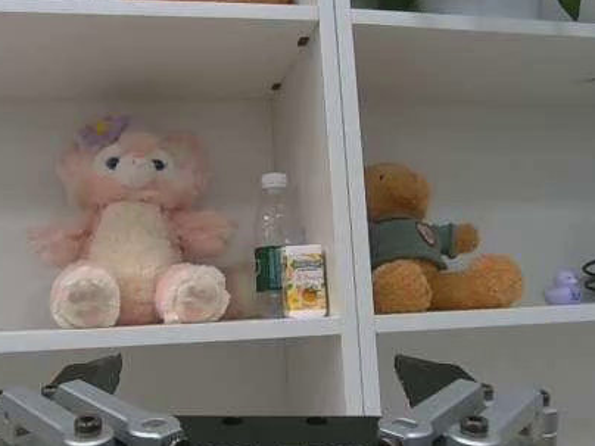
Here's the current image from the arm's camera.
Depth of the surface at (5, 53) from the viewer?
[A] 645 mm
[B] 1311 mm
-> [A]
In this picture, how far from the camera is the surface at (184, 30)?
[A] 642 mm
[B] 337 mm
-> [A]
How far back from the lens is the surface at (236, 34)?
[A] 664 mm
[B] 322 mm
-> [A]
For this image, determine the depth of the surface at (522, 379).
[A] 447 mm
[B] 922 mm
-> [B]
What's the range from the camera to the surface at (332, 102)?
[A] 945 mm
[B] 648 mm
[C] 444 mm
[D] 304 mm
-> [B]
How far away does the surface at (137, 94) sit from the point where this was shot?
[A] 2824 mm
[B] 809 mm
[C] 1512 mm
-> [B]
